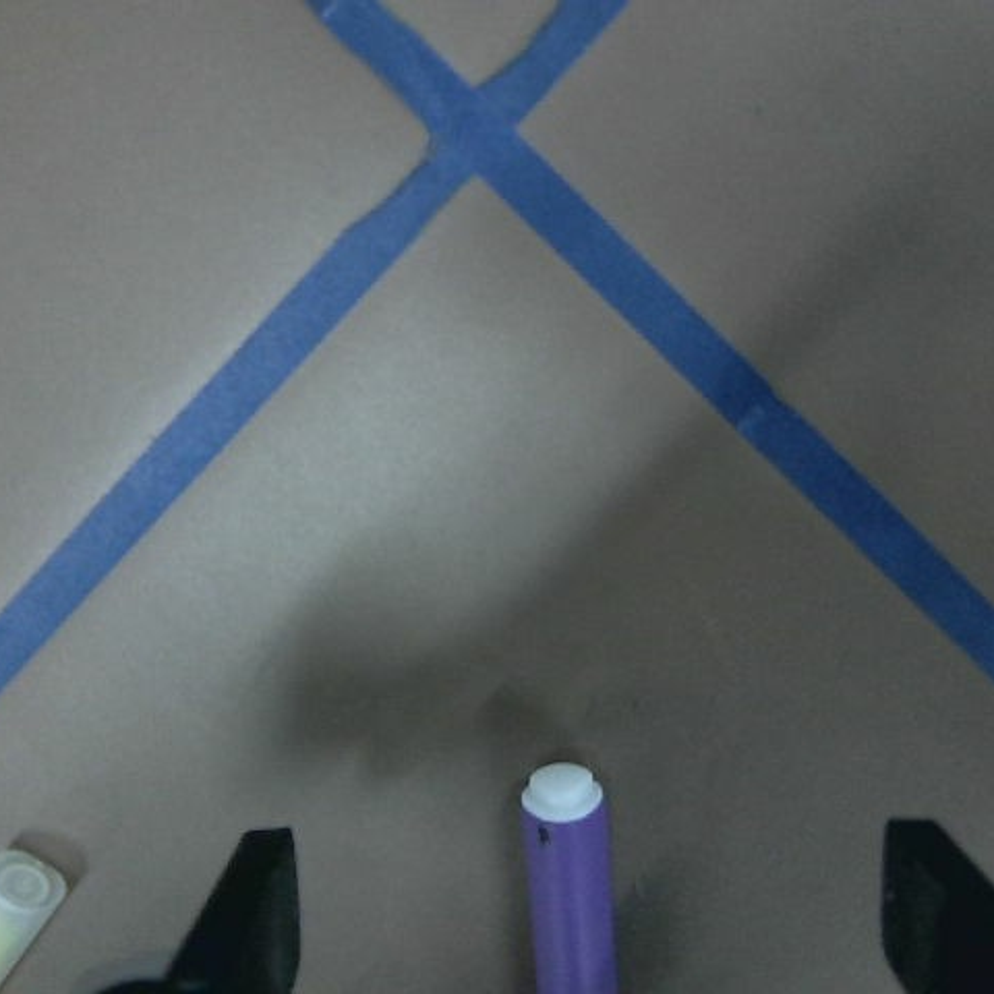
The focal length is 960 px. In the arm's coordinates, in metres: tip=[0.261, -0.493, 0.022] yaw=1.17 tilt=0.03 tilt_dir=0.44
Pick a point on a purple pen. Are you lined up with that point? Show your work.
Purple pen: at (568, 879)
Where the gripper would land: (575, 804)
Offset right in the image ≈ -0.002 m
Offset up in the image ≈ -0.014 m
Image right, in the arm's axes = (cos(yaw), sin(yaw)) = (cos(1.17), sin(1.17)) = (0.390, 0.921)
Image up, in the arm's axes = (-sin(yaw), cos(yaw)) = (-0.921, 0.390)
Move = offset right × image right + offset up × image up = -0.002 × (0.390, 0.921) + (-0.014) × (-0.921, 0.390) = (0.012, -0.007) m
New position = tip + move = (0.261, -0.493) + (0.012, -0.007) = (0.273, -0.500) m
Distance to move = √(0.012² + (-0.007)²) = 0.014 m
Lined up (within 0.02 m)? 0.014 < 0.02, so yes
